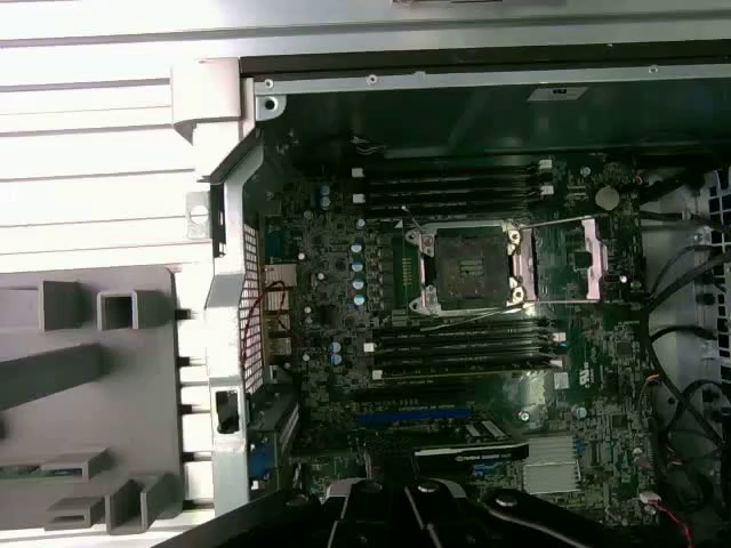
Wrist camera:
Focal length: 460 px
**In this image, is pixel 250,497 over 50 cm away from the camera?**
nope

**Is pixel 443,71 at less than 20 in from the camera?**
yep

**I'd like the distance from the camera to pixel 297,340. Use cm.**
about 35 cm

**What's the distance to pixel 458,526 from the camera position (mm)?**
about 94 mm

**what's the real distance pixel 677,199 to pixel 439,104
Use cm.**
about 27 cm

